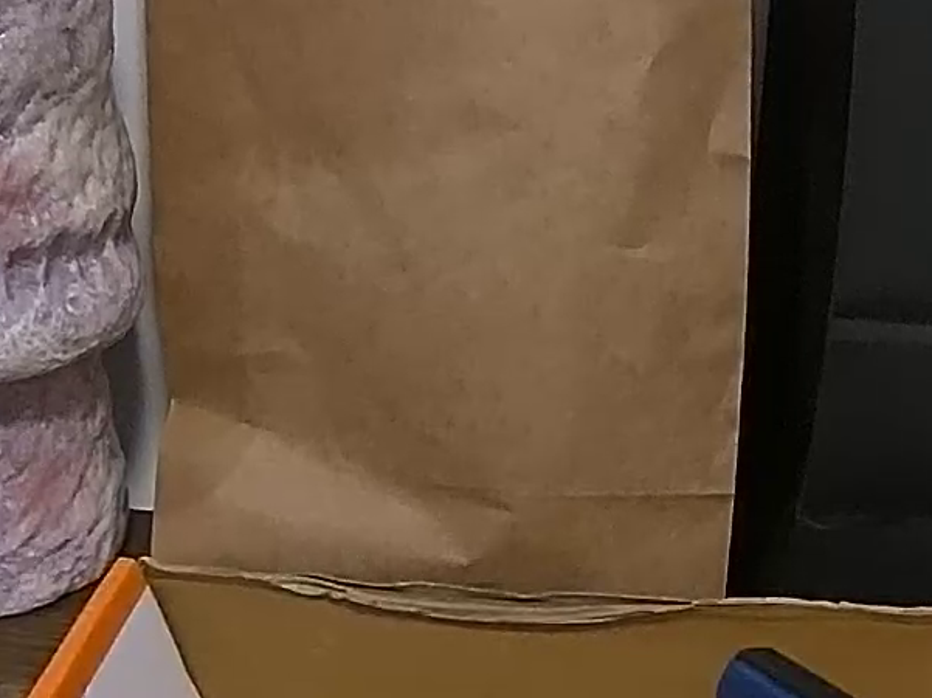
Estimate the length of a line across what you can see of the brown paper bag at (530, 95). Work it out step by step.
Real size ≈ 20.5 cm
Edge pixels: (149, 92), (747, 98)
Apparent size = √((747 - 149)² + (98 - 92)²) = 598 px
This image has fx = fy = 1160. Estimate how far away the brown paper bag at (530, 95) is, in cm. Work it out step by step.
Depth = focal length · real size / apparent size = 1160 · 20.5 / 598 = 39.8 cm
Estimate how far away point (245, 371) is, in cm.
41.4
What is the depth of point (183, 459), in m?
0.425
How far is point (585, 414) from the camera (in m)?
0.377
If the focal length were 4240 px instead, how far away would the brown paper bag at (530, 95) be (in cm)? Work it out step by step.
Depth = focal length · real size / apparent size = 4240 · 20.5 / 598 = 145.4 cm
